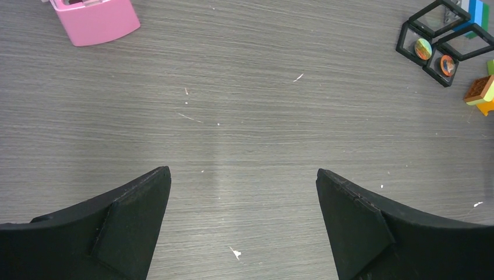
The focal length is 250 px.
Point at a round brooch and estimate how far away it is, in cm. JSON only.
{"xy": [423, 48], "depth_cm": 49.1}
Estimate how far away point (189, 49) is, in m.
0.379
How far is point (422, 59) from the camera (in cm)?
49.6
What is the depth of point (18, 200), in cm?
29.8
